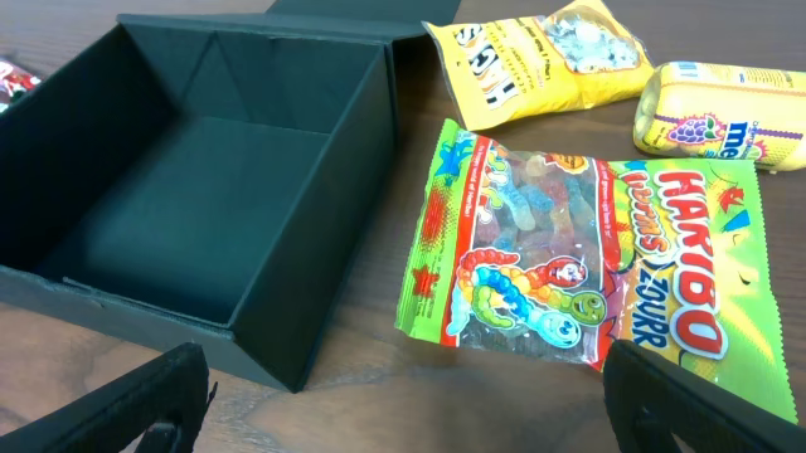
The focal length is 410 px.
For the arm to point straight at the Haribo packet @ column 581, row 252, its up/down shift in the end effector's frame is 2.8 cm down.
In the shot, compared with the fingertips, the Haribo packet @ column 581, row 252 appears higher.
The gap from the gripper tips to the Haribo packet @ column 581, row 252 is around 14.9 cm.
